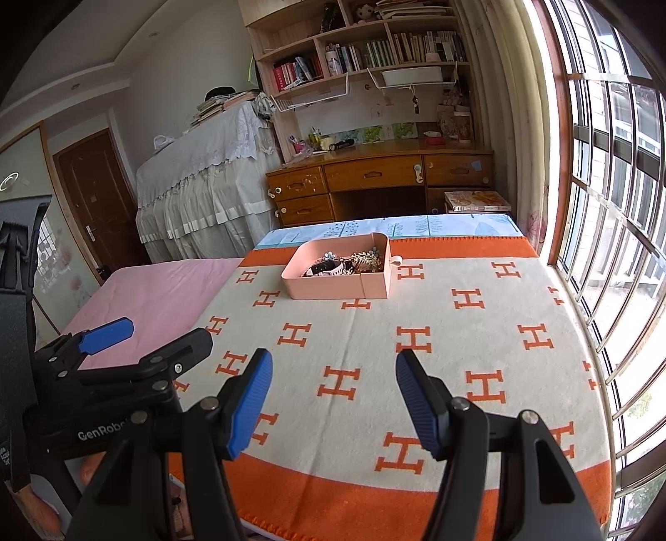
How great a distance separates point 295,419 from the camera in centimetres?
26.0

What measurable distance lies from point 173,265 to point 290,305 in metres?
0.979

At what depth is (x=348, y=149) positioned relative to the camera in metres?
1.330

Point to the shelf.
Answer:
(374,51)

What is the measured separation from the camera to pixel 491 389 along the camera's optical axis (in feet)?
0.736

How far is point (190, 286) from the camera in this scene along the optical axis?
0.849m

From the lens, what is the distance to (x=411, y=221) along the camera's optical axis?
0.572 meters

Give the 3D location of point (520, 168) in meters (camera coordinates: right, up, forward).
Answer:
(0.605, 0.384, 0.596)

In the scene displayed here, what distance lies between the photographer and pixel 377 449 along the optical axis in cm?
21.3

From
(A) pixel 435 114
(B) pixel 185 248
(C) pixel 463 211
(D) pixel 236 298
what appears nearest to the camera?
(D) pixel 236 298

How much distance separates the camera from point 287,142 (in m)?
1.415

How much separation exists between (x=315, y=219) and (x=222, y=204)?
0.582 metres

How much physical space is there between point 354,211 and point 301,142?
59.1 centimetres

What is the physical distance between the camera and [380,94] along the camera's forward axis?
1.240 m

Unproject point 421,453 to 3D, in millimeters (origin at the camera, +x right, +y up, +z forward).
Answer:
(84, -161, 197)

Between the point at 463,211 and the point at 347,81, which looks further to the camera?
the point at 347,81

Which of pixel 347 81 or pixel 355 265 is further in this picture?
pixel 347 81

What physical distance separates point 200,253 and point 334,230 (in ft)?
4.518
